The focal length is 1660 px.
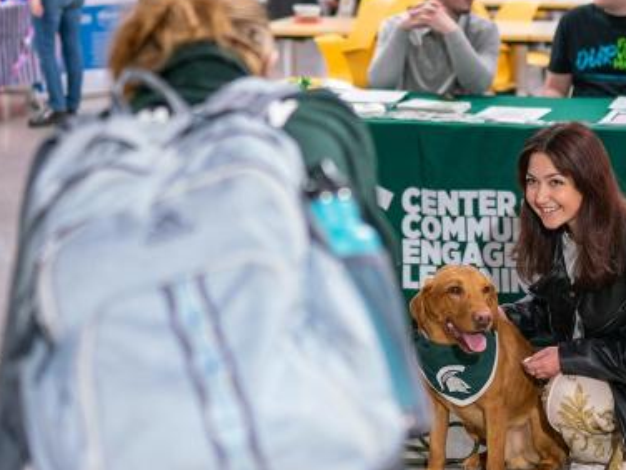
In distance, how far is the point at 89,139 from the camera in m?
1.64

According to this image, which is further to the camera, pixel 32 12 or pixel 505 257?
pixel 32 12

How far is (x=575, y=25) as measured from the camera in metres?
5.59

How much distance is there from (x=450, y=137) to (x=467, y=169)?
10cm

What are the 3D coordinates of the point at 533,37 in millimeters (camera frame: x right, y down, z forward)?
(1080, -965, 8111)

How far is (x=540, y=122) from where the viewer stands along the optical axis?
190 inches

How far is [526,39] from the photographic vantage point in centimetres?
813

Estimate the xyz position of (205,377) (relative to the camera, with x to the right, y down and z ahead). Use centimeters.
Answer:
(-9, 12, 145)

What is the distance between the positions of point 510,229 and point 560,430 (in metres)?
0.94

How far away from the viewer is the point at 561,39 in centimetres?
564

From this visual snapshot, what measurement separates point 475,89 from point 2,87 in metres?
5.55

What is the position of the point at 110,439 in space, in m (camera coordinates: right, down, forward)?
(-0.18, 0.18, 1.46)

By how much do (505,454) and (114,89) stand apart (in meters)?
2.44

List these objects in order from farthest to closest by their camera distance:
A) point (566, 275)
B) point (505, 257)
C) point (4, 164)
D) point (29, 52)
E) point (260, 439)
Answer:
point (29, 52) > point (4, 164) > point (505, 257) > point (566, 275) > point (260, 439)

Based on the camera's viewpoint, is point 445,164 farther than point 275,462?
Yes

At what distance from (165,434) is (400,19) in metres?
4.12

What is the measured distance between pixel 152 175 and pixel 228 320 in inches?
7.2

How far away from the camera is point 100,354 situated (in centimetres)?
147

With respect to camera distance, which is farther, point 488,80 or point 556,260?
point 488,80

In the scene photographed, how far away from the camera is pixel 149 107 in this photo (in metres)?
1.79

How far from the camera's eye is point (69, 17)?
31.8 feet

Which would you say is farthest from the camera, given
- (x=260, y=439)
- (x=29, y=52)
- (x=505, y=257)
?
(x=29, y=52)

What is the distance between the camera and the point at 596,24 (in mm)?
5537
